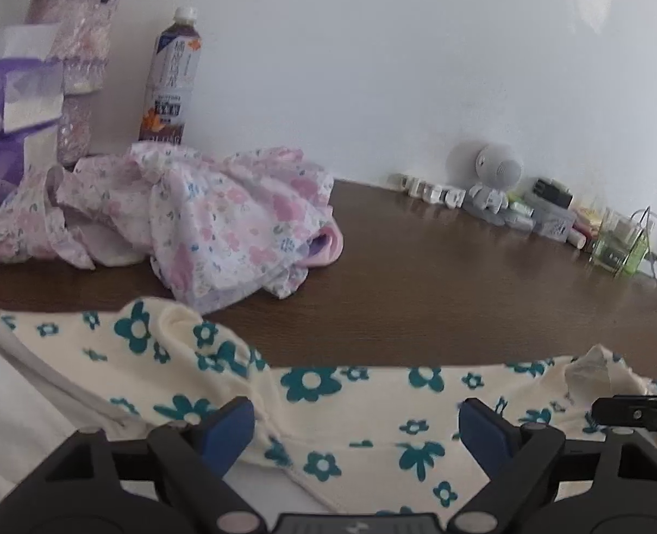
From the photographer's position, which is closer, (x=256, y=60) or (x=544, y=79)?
(x=256, y=60)

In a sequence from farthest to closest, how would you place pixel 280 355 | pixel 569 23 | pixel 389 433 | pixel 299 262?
pixel 569 23, pixel 299 262, pixel 280 355, pixel 389 433

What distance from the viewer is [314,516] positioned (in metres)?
0.058

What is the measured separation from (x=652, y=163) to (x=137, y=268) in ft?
3.675

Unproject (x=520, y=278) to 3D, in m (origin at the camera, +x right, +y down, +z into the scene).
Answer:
(0.229, 0.011, 0.447)

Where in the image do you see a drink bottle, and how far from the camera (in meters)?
[171,78], 0.443 meters

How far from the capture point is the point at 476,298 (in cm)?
36.4

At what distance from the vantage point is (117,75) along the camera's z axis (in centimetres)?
46.1

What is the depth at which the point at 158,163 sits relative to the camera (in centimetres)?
26.9

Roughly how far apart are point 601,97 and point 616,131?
0.099 metres

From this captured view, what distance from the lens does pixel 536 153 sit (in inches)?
27.35

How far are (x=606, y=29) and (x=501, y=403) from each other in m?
0.830

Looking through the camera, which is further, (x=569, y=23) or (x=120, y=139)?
(x=569, y=23)

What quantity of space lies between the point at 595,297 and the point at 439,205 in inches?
11.37

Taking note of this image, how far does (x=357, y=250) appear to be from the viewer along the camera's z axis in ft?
1.281

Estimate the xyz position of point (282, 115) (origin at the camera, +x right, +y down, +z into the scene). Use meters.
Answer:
(-0.070, -0.225, 0.568)

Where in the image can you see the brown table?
(467, 285)

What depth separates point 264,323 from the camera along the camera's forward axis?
25.1 cm

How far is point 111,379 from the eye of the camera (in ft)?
0.505
